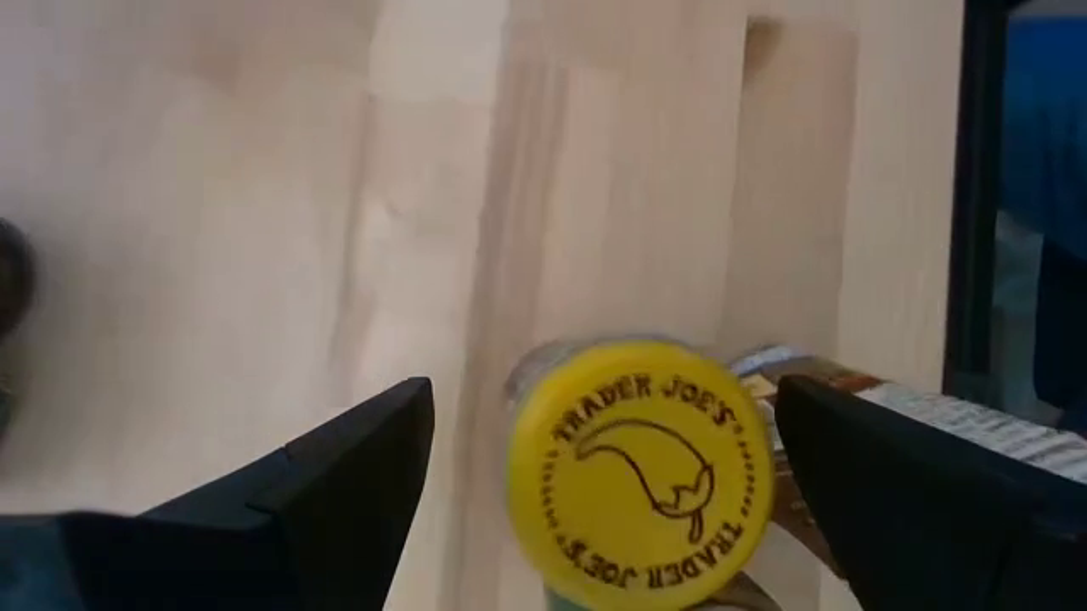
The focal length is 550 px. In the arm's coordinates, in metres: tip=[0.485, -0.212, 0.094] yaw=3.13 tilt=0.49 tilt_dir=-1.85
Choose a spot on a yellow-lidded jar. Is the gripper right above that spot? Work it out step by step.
Yellow-lidded jar: pixel (641, 476)
Where the gripper would land: (598, 406)
Error right in the image ≈ 0.003 m
Error up in the image ≈ -0.011 m
Image right, in the arm's axes = (cos(yaw), sin(yaw)) = (cos(3.13), sin(3.13)) = (-1.000, 0.012)
Image up, in the arm's axes = (-sin(yaw), cos(yaw)) = (-0.012, -1.000)
Move = error right * image right + error up * image up = 0.003 * (-1.000, 0.012) + (-0.011) * (-0.012, -1.000) = (-0.003, 0.011) m
Goal = tip + move = (0.485, -0.212) + (-0.003, 0.011) = (0.482, -0.201) m
Length of the move = sqrt((-0.003)^2 + 0.011^2) = 0.011 m
Lined up (within 0.02 m)? 0.011 < 0.02, so yes
